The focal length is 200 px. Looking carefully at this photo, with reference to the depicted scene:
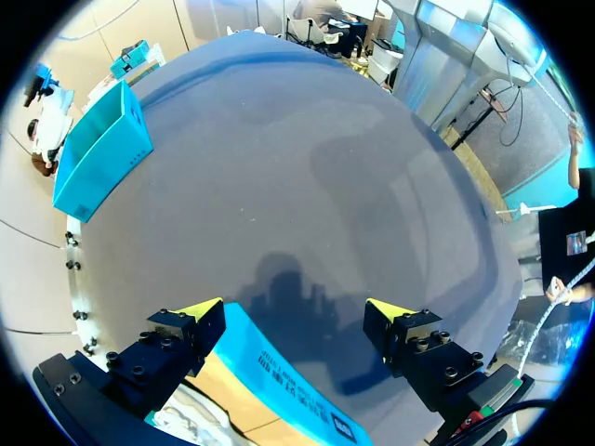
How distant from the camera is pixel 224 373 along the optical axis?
24.2 centimetres

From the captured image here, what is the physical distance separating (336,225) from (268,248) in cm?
11.8

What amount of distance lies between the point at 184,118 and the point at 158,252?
346 mm

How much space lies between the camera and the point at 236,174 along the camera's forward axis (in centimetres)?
34.6

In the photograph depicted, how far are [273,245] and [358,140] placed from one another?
0.282m

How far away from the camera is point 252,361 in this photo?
17.4cm

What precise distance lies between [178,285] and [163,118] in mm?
459

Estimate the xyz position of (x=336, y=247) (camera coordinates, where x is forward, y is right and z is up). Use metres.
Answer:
(0.312, 0.065, -0.033)

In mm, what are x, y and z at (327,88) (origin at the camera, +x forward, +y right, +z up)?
(433, 86, 376)

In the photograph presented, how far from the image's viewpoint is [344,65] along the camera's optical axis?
48.5cm

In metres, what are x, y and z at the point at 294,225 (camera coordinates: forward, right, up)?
(0.321, -0.003, 0.003)

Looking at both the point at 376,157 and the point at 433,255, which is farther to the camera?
the point at 376,157

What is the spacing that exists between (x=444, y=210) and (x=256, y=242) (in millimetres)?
397

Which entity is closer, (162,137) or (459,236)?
(459,236)

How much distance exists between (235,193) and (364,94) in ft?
1.459

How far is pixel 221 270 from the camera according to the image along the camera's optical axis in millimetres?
296

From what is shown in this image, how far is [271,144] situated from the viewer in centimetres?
36.7

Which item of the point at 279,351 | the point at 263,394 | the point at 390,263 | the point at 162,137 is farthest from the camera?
the point at 162,137

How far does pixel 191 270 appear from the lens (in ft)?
0.962

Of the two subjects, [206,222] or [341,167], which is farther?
[341,167]

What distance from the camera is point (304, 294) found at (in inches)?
11.42

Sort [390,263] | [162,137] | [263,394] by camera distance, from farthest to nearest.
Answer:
[162,137] → [390,263] → [263,394]

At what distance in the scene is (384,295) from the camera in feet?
0.955
